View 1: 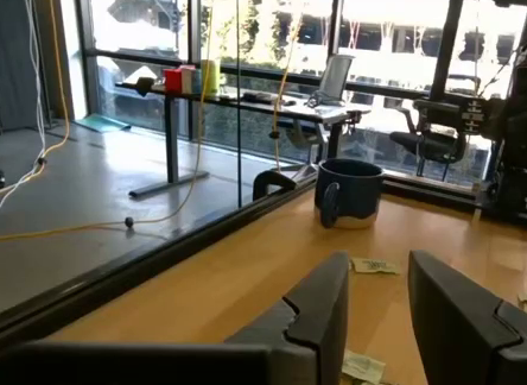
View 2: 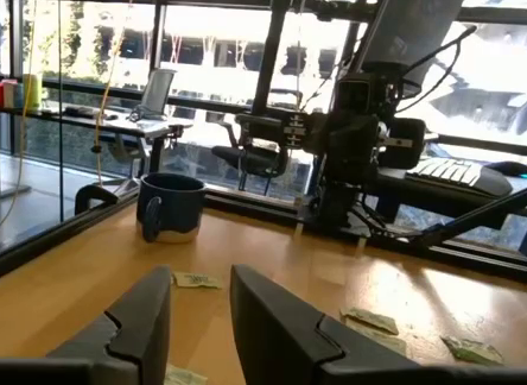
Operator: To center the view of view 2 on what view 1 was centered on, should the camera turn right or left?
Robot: Left.
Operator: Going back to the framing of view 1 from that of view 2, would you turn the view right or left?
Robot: Left.
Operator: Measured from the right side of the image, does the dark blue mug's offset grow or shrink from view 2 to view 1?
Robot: Shrink.
